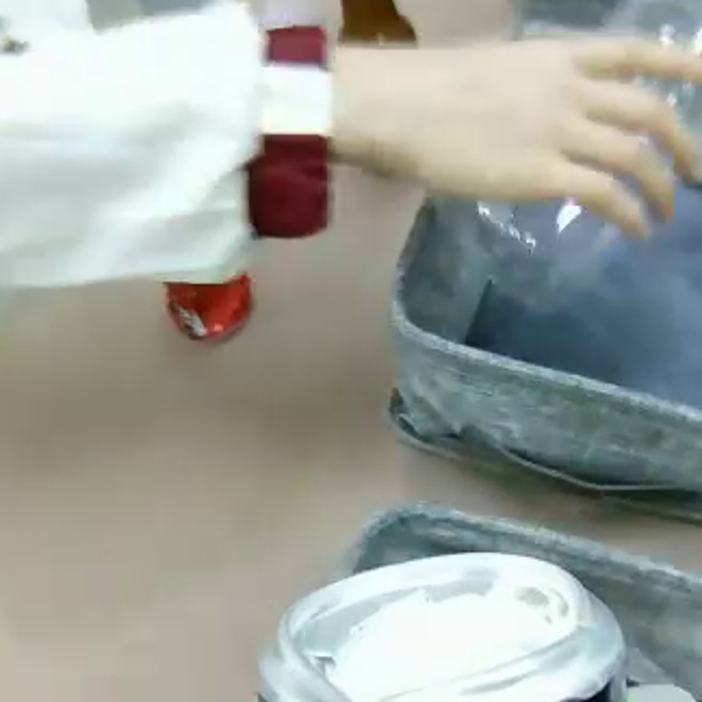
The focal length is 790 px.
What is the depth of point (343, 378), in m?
0.487
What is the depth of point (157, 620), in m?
0.443
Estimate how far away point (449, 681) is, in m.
0.101
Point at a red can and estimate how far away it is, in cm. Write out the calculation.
Position in the image: (211, 306)
Edge pixels: (170, 315), (252, 306)
Span in pixels = √((252 - 170)² + (315 - 306)²) = 82 px
Real span ≈ 5.5 cm
Depth = focal length × real span / span in pixels = 790 × 5.5 / 82 = 53.0 cm
